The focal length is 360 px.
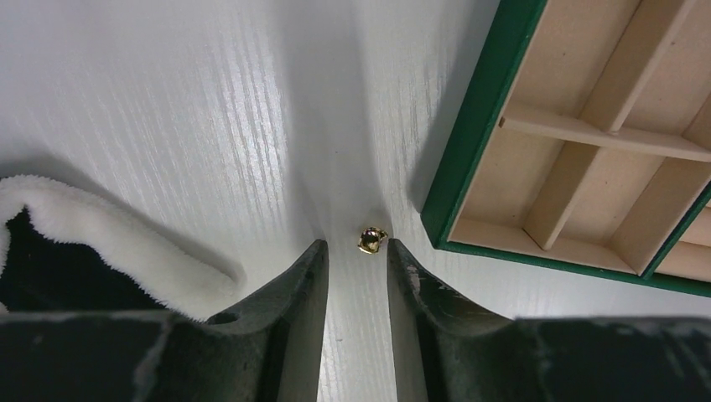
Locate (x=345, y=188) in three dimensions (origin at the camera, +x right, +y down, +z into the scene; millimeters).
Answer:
(-6, -5, 139)

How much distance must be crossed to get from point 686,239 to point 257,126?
0.17 meters

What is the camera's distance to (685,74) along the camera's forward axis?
0.399 feet

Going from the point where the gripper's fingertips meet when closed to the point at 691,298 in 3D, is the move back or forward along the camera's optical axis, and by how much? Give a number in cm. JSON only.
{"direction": "forward", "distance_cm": 2.9}

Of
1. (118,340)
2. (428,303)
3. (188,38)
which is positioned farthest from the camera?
(188,38)

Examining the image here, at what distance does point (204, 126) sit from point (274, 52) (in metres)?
0.04

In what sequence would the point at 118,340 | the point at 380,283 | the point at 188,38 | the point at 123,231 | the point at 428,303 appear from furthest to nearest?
the point at 380,283 > the point at 123,231 > the point at 188,38 > the point at 428,303 > the point at 118,340

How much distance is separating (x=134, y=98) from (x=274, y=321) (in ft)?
0.31

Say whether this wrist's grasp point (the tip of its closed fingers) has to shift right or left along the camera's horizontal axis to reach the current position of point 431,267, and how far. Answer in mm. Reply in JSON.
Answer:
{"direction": "right", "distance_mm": 33}

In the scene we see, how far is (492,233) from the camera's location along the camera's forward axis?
0.14 m

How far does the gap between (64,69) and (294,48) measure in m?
0.07

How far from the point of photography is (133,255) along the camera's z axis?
13.4 cm

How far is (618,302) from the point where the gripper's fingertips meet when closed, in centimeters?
13.5

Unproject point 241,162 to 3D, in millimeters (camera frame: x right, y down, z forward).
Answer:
(-44, -14, 132)

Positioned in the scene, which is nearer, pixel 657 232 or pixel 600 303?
pixel 657 232

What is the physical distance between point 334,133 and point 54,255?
11.3cm

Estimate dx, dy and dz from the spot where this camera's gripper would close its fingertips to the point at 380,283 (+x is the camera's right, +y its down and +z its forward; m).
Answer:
(0.010, 0.018, 0.013)

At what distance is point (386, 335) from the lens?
177mm

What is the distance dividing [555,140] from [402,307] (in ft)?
0.28

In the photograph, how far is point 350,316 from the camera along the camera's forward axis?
0.17m

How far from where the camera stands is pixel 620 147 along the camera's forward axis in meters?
0.11

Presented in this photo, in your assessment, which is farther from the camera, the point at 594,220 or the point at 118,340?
the point at 594,220

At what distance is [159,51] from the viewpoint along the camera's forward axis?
0.11 metres

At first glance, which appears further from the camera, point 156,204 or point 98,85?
point 156,204

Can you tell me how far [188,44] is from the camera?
0.11 metres

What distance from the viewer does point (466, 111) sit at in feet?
0.40

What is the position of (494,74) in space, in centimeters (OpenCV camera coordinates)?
(4.0, -3.8, 10.8)
